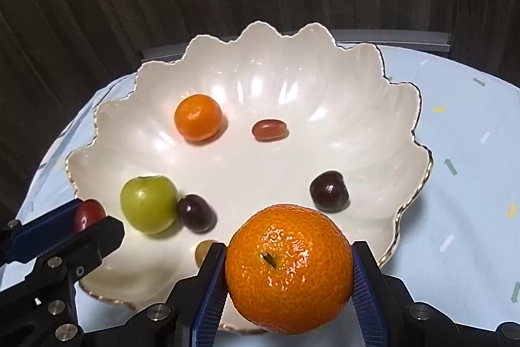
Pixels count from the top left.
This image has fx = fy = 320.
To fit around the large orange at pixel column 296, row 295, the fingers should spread 4.2 centimetres.
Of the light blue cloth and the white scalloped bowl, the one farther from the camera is the white scalloped bowl.
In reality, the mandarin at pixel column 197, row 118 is 4.4 centimetres wide.
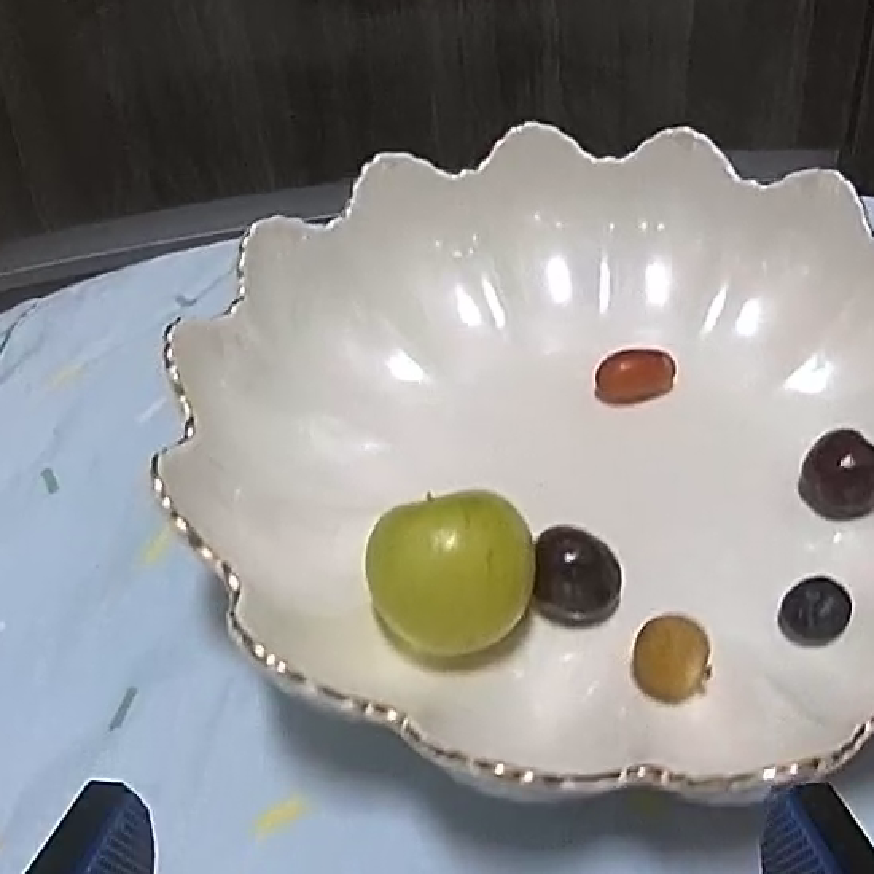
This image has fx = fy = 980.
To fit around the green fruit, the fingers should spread 4.7 centimetres.
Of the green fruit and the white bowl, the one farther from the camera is the white bowl.
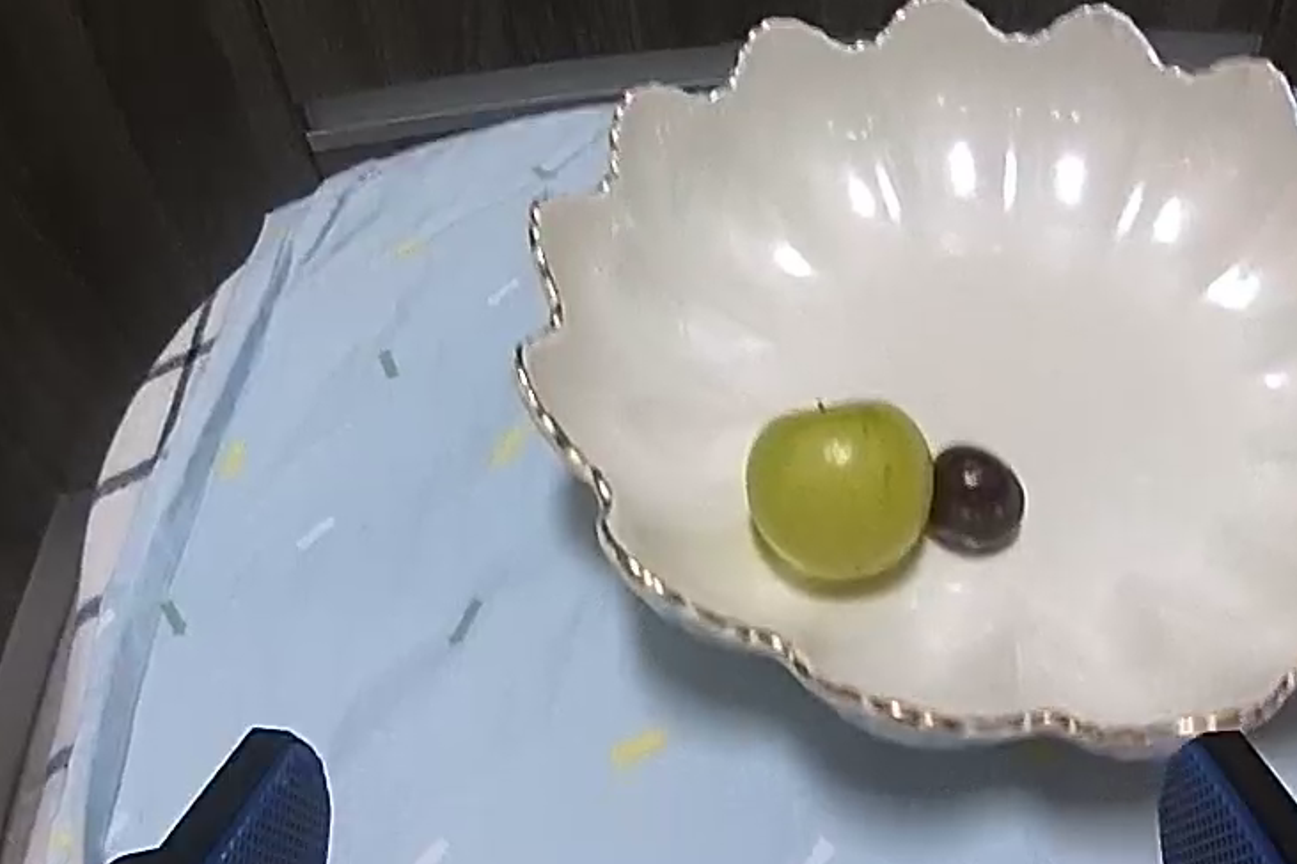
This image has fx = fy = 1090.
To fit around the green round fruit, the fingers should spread 4.7 centimetres.
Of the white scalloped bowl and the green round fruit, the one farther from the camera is the white scalloped bowl.
